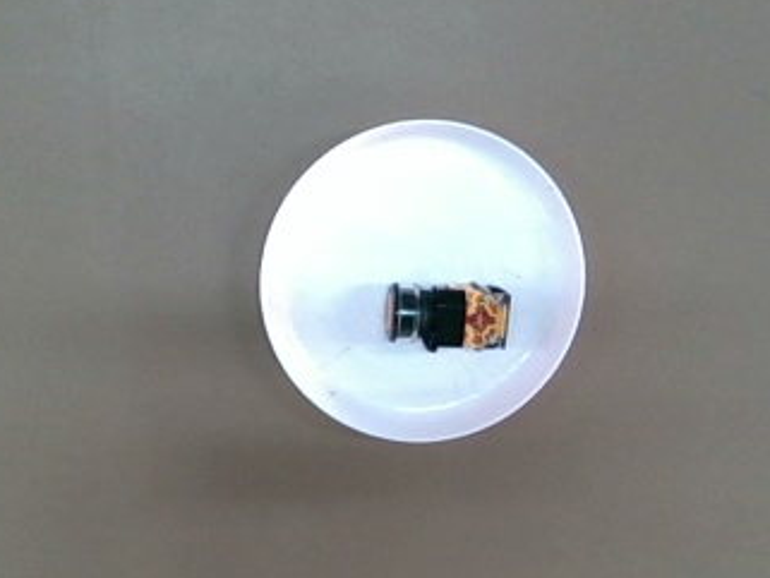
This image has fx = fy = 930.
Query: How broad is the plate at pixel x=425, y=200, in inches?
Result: 7.3
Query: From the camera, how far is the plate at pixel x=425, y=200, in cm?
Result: 53.1
